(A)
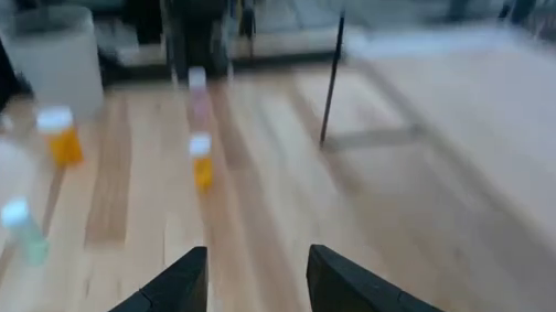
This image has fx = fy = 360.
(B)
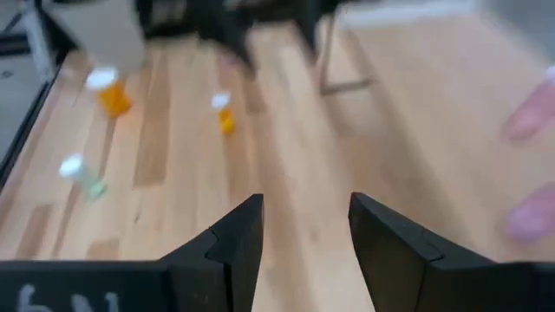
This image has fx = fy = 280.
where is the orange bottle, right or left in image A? left
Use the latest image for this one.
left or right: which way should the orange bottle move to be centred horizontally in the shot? right
